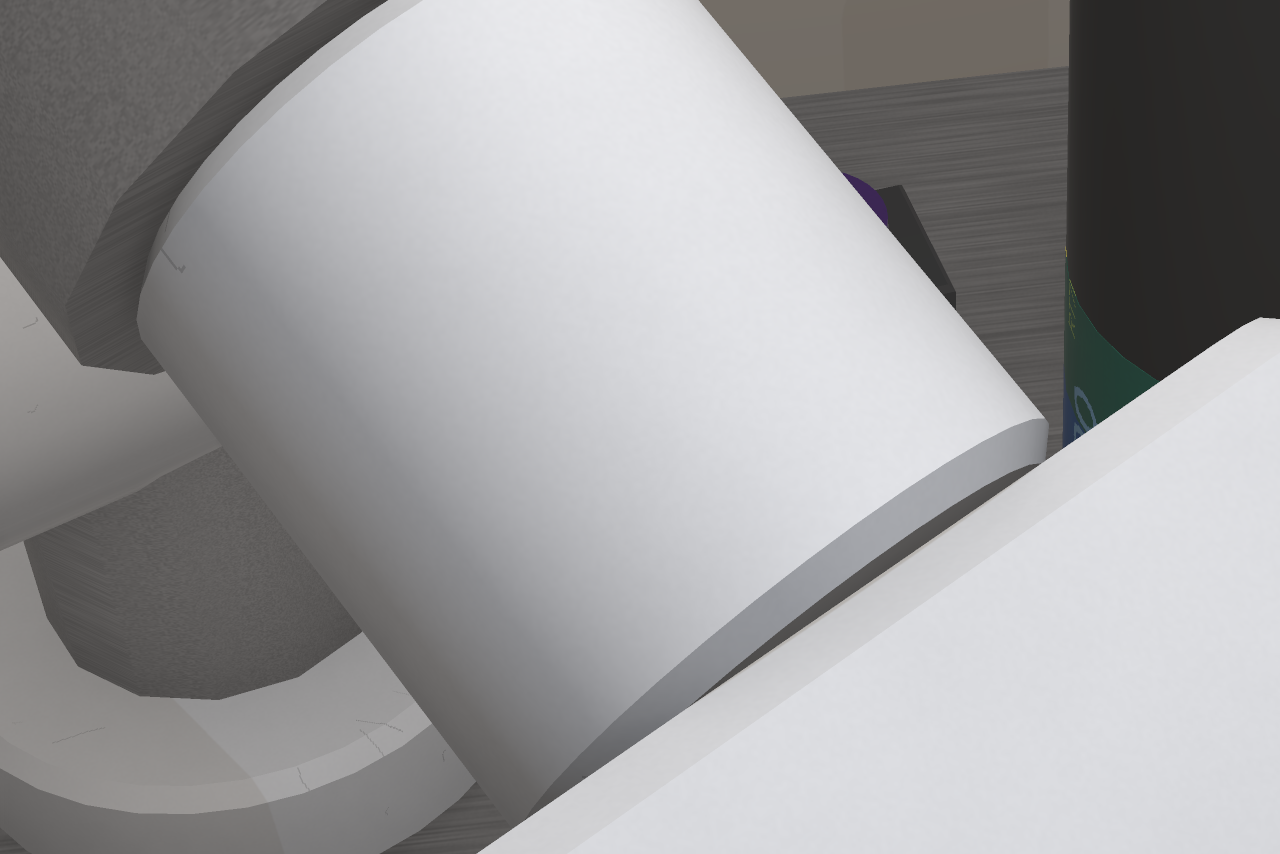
the spot at 308,611 observed depth:
64 centimeters.
larger camera distance the spot at 343,837 or the spot at 550,641:
The spot at 343,837.
farther item, the spot at 197,839 vs the spot at 1194,205:
The spot at 197,839.
lens-to-spot at 951,737 distance:
27 centimeters.
the spot at 702,142 depth:
28 centimeters.
